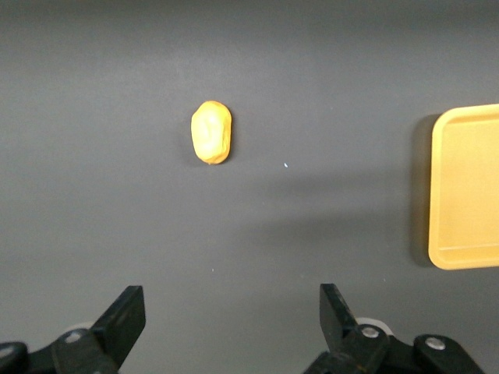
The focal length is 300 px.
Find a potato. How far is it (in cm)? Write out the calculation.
Pixel: (210, 132)
Edges: (211, 100), (211, 164)
Size in pixels = 164 - 100 = 64 px
Actual size ~ 9.3 cm
Depth = focal length * actual size / size in pixels = 300 * 9.3 / 64 = 43.6 cm
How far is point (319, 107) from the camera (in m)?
0.47
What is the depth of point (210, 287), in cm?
54.3
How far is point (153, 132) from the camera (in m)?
0.48
